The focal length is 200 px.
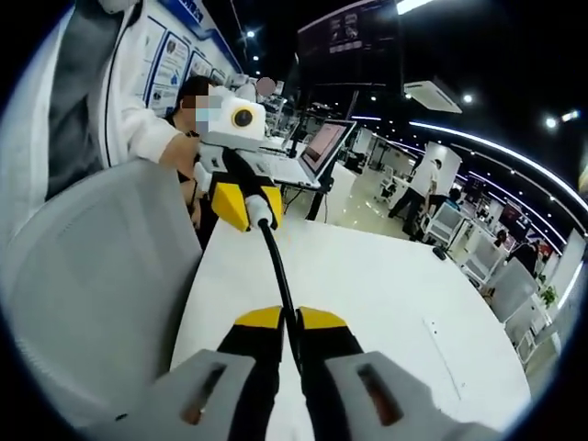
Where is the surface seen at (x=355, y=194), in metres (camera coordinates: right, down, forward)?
(1.450, -0.629, 4.329)

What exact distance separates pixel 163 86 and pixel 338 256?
240.6 cm

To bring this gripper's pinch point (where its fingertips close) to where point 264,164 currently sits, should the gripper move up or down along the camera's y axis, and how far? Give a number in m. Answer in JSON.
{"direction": "up", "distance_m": 0.131}

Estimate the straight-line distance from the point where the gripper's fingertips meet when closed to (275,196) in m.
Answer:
0.109

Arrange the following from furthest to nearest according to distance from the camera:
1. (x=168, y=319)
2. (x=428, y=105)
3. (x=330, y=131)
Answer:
1. (x=428, y=105)
2. (x=330, y=131)
3. (x=168, y=319)

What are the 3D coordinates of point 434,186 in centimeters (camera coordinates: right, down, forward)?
(246.0, -59.7, 268.1)

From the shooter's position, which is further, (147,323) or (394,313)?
(394,313)

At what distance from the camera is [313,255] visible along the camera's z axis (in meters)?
0.539

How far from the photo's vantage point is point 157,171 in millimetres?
280

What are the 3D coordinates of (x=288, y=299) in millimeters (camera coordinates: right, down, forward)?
(-3, 52, 122)

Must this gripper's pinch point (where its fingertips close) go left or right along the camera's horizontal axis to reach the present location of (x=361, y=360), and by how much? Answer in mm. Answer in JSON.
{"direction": "right", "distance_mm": 21}

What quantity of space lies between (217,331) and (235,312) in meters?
0.053

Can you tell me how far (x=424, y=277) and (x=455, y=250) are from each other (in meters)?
4.007

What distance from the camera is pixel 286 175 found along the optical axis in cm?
63.9

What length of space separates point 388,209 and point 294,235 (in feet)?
13.434

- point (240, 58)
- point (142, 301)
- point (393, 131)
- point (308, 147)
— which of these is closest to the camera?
point (142, 301)

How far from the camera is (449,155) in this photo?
422.8 cm

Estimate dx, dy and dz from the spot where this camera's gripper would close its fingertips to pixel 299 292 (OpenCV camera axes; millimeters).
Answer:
(9, 94, 276)

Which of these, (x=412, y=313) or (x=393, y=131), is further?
(x=393, y=131)

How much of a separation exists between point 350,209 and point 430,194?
149.7 cm

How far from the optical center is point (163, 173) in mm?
298

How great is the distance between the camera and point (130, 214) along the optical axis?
0.218 m

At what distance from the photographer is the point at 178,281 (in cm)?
31.7

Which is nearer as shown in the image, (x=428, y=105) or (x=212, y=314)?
(x=212, y=314)

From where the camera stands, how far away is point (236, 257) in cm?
44.1

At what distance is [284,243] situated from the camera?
551mm

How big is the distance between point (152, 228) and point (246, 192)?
0.206 metres
